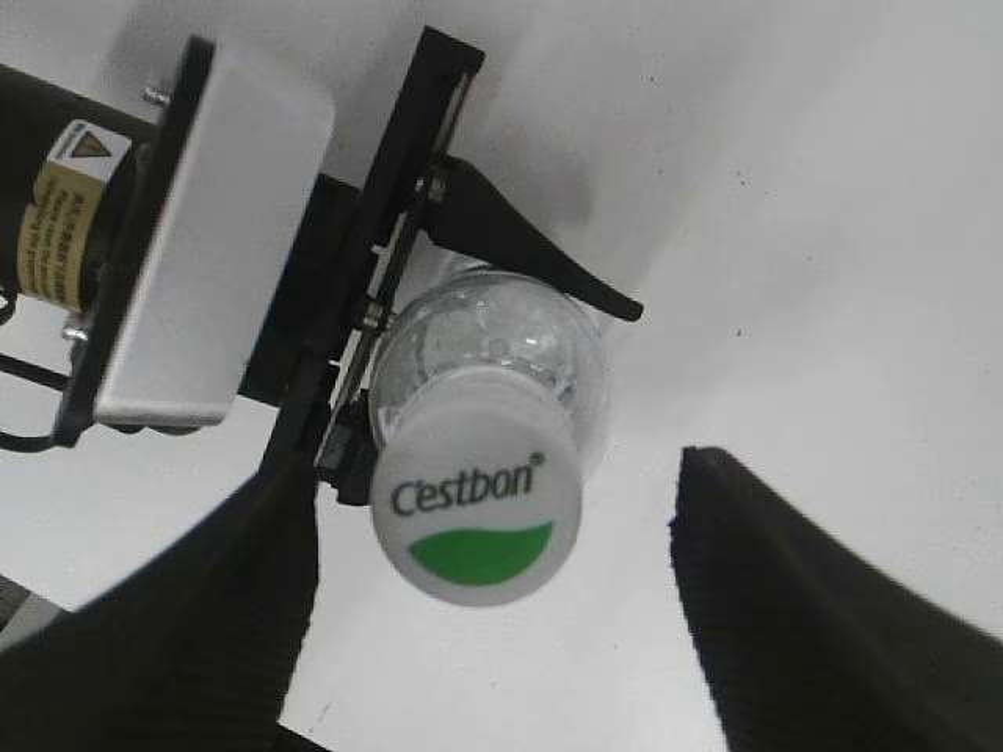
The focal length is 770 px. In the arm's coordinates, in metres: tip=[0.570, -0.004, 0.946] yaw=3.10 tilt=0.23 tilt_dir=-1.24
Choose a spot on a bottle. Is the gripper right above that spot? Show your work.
Bottle: pixel (489, 372)
Spot straight below the gripper: (498, 509)
Error right in the image ≈ -0.002 m
Error up in the image ≈ 0.020 m
Image right, in the arm's axes = (cos(yaw), sin(yaw)) = (cos(3.10), sin(3.10)) = (-0.999, 0.042)
Image up, in the arm's axes = (-sin(yaw), cos(yaw)) = (-0.042, -0.999)
Move = error right × image right + error up × image up = -0.002 × (-0.999, 0.042) + 0.020 × (-0.042, -0.999) = (0.001, -0.020) m
Goal = tip + move = (0.570, -0.004) + (0.001, -0.020) = (0.571, -0.024) m
Distance to move = √(0.001² + (-0.020)²) = 0.02002 m
Lined up (within 0.02 m)? 0.02002 ≥ 0.02, so no
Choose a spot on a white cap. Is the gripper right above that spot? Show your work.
White cap: pixel (478, 473)
Spot straight below the gripper: (498, 509)
Error right in the image ≈ -0.002 m
Error up in the image ≈ 0.010 m
Image right, in the arm's axes = (cos(yaw), sin(yaw)) = (cos(3.10), sin(3.10)) = (-0.999, 0.042)
Image up, in the arm's axes = (-sin(yaw), cos(yaw)) = (-0.042, -0.999)
Move = error right × image right + error up × image up = -0.002 × (-0.999, 0.042) + 0.010 × (-0.042, -0.999) = (0.002, -0.010) m
Goal = tip + move = (0.570, -0.004) + (0.002, -0.010) = (0.572, -0.014) m
Distance to move = √(0.002² + (-0.010)²) = 0.010 m
Lined up (within 0.02 m)? 0.010 < 0.02, so yes
